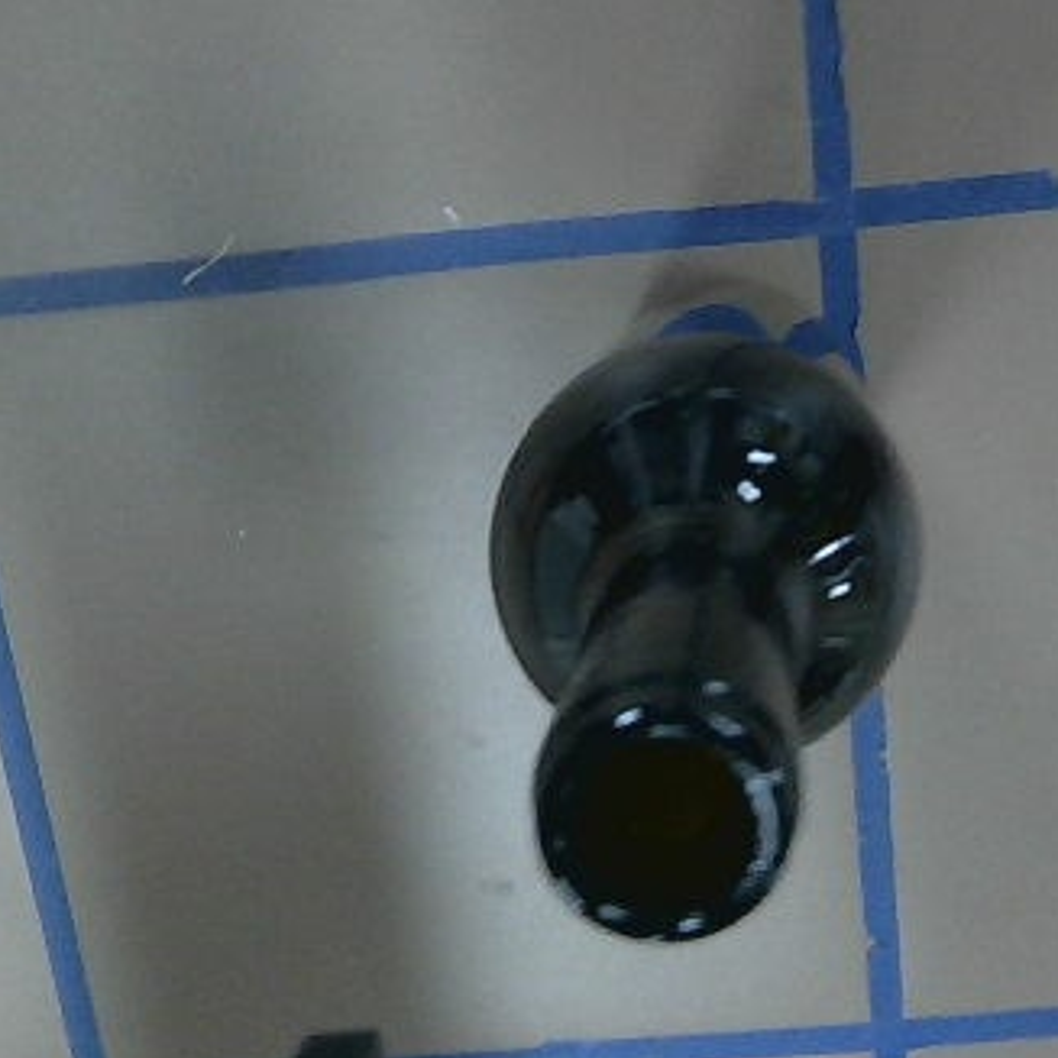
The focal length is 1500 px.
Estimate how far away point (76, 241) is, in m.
0.389
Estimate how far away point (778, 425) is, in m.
0.233
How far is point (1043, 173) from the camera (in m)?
0.378
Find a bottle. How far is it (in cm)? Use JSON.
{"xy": [703, 522], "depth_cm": 21.9}
